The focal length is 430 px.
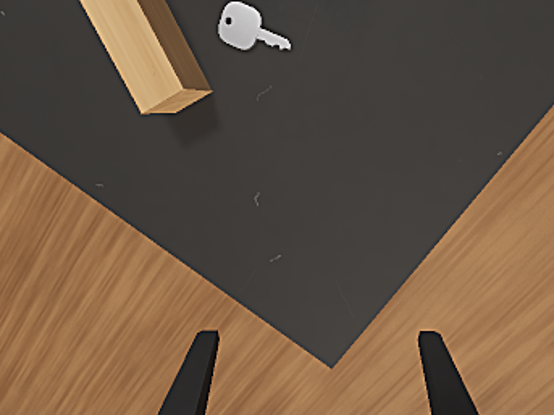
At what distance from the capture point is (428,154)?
0.229m

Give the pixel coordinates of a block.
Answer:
[146, 44]

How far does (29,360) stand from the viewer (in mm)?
339

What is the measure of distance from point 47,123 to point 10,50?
0.157 feet

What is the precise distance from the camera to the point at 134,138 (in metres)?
0.273

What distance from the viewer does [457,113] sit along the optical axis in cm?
22.1

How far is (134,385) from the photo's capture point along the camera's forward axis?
32.0cm

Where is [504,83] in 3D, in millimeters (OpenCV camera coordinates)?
(119, -65, 212)

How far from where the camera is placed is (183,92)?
227 millimetres

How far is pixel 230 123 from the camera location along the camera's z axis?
255 mm

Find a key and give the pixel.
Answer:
(246,28)

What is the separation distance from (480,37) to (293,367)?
0.745 feet

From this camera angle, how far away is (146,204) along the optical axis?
0.282 metres

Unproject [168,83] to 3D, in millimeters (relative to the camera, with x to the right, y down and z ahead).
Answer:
(-54, -63, 221)
